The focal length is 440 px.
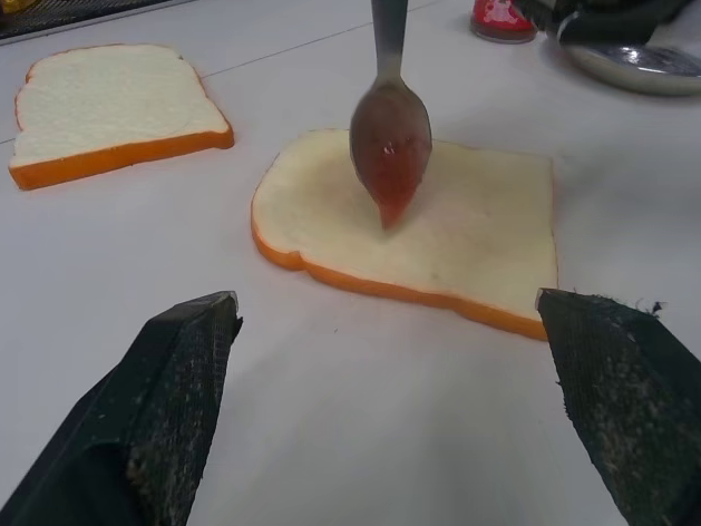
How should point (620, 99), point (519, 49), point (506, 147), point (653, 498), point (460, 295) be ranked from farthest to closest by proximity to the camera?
point (519, 49), point (620, 99), point (506, 147), point (460, 295), point (653, 498)

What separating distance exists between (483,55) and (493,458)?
32.3 cm

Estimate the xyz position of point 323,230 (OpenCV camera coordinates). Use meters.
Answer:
(-0.012, -0.014, 0.186)

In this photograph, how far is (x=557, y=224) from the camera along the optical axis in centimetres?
20.8

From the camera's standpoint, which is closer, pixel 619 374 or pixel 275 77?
pixel 619 374

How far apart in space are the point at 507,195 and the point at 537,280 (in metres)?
0.05

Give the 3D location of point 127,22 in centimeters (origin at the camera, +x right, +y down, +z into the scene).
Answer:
(-19.5, -21.0, 37.6)

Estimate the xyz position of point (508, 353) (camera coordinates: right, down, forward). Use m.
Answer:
(0.057, 0.033, 0.158)

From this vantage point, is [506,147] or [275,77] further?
[275,77]

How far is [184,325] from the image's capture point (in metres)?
0.07

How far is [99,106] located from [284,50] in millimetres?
153

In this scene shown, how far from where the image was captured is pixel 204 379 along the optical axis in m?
0.08

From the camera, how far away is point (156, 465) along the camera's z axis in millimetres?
61

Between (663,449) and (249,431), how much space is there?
0.11 m

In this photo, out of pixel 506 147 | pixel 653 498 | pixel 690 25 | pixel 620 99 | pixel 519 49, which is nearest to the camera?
pixel 653 498

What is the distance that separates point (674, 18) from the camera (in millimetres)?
118

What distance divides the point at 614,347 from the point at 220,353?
0.07 m

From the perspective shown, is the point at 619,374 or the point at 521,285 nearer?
the point at 619,374

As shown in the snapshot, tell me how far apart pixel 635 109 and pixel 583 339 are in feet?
0.94

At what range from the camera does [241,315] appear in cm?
16.6

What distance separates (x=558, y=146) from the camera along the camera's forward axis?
10.06 inches

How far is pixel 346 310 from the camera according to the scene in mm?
171

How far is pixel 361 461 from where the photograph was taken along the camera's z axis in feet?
0.43
